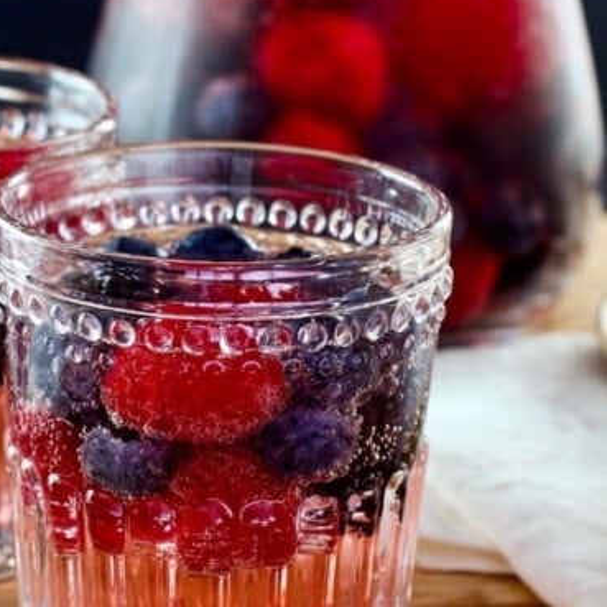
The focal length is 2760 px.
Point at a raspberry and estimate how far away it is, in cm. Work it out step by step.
Position in the image: (193, 389)
Endpoints: (102, 382), (285, 395)
Size in the image = sqrt((285 - 102)**2 + (395 - 382)**2) = 183 px
Physical size ~ 3.0 cm
Distance from the camera = focal length * physical size / size in the image = 2760 * 3.0 / 183 = 45.2 cm
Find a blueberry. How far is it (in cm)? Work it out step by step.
Position in the image: (308, 443)
Endpoints: (257, 446), (357, 438)
Size in the image = sqrt((357 - 257)**2 + (446 - 438)**2) = 100 px
Physical size ~ 1.7 cm
Distance from the camera = focal length * physical size / size in the image = 2760 * 1.7 / 100 = 46.9 cm
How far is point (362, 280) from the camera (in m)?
0.462
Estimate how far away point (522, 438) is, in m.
0.574
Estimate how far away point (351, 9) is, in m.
0.587
